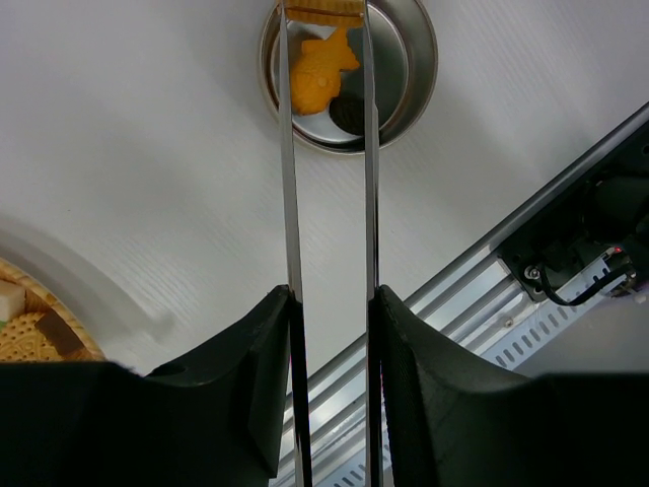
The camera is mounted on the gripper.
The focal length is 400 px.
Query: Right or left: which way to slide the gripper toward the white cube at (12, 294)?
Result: Left, I think.
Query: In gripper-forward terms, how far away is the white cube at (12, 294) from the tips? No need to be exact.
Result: Close to 3 inches.
